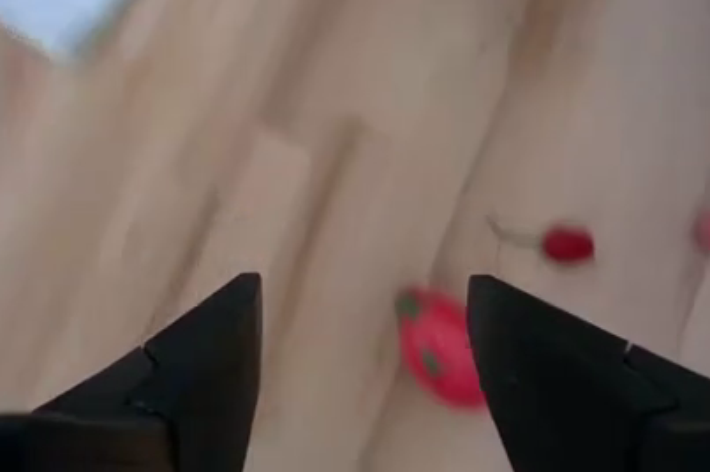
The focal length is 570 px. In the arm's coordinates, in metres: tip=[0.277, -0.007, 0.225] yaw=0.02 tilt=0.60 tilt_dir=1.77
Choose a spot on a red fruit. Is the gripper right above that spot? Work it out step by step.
Red fruit: at (444, 351)
Going straight down, the gripper lands at: (382, 334)
Gap right in the image ≈ 0.031 m
Gap up in the image ≈ -0.010 m
Image right, in the arm's axes = (cos(yaw), sin(yaw)) = (cos(0.02), sin(0.02)) = (1.000, 0.020)
Image up, in the arm's axes = (-sin(yaw), cos(yaw)) = (-0.020, 1.000)
Move = gap right · image right + gap up · image up = 0.031 · (1.000, 0.020) + (-0.010) · (-0.020, 1.000) = (0.031, -0.009) m
Goal = tip + move = (0.277, -0.007) + (0.031, -0.009) = (0.308, -0.016) m
Length of the move = √(0.031² + (-0.009)²) = 0.032 m
Lined up (within 0.02 m)? 0.032 ≥ 0.02, so no
